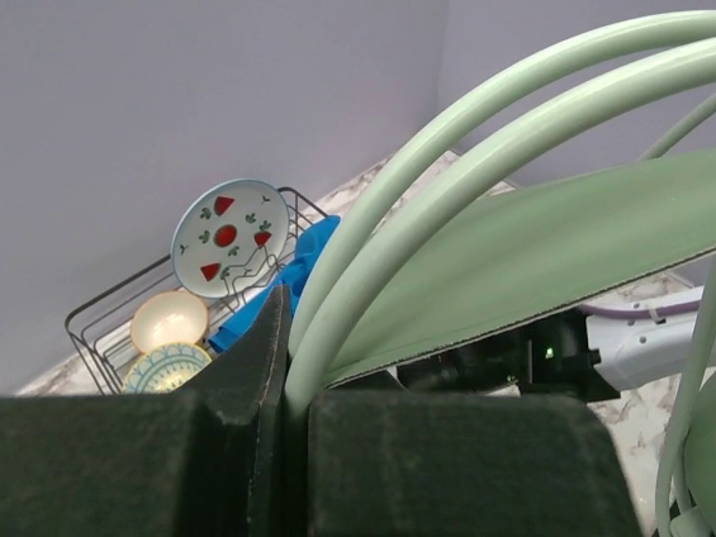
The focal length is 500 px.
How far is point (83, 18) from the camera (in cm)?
53.0
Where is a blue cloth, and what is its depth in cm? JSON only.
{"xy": [311, 242], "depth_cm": 74.9}
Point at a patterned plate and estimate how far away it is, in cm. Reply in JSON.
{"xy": [230, 238], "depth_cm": 78.1}
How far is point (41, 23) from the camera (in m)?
0.508
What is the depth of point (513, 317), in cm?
7.6
